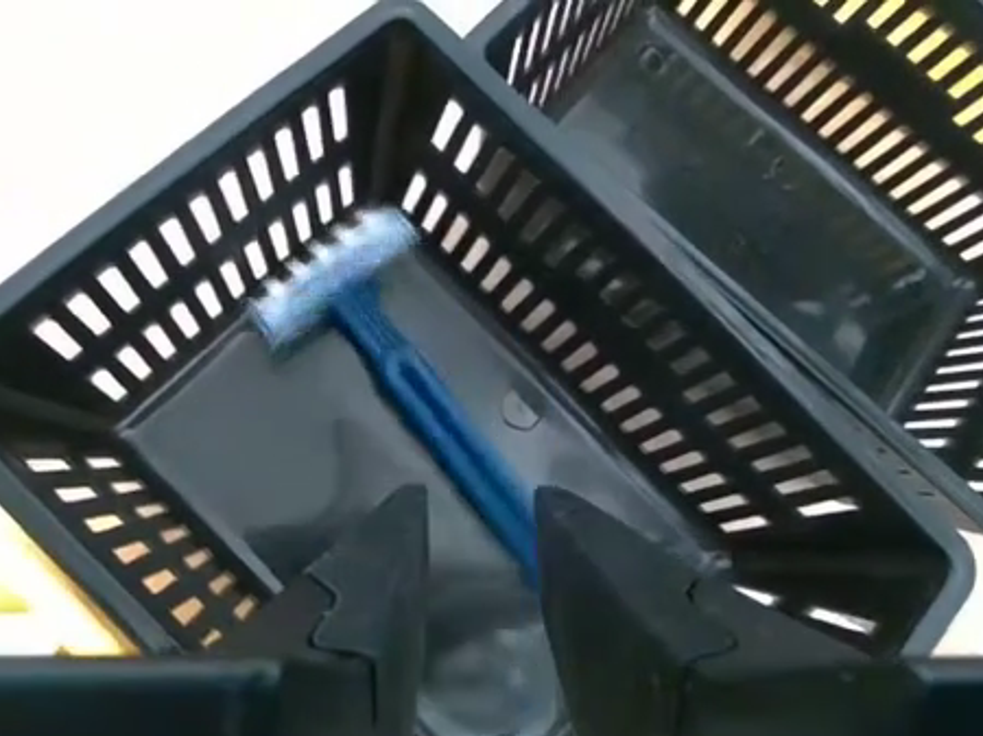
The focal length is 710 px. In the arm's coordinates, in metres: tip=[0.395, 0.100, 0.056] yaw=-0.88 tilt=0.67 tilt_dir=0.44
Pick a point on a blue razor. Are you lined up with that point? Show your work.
Blue razor: at (394, 361)
Where the gripper would land, going straight down: (416, 552)
Gap right in the picture ≈ -0.008 m
Gap up in the picture ≈ 0.043 m
Picture right, in the arm's axes = (cos(yaw), sin(yaw)) = (cos(-0.88), sin(-0.88)) = (0.637, -0.771)
Picture up, in the arm's axes = (-sin(yaw), cos(yaw)) = (0.771, 0.637)
Move = gap right × picture right + gap up × picture up = -0.008 × (0.637, -0.771) + 0.043 × (0.771, 0.637) = (0.028, 0.034) m
New position = tip + move = (0.395, 0.100) + (0.028, 0.034) = (0.423, 0.134) m
Length of the move = √(0.028² + 0.034²) = 0.044 m
Lined up (within 0.02 m)? 0.044 ≥ 0.02, so no
